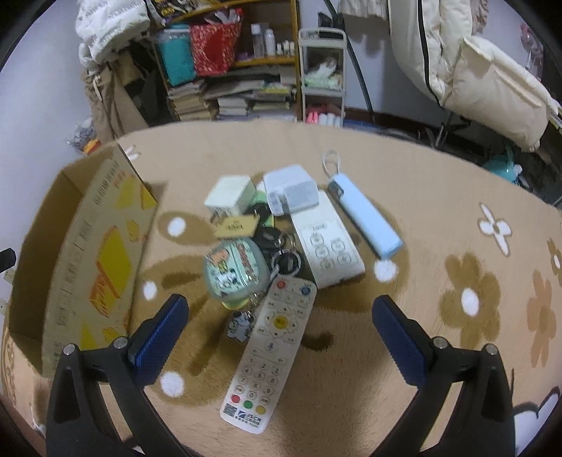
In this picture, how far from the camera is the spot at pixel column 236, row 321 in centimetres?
Maybe 18.9 cm.

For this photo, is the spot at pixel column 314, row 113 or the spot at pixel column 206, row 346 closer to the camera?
The spot at pixel column 206, row 346.

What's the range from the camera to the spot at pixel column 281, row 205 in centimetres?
Around 22.0 cm.

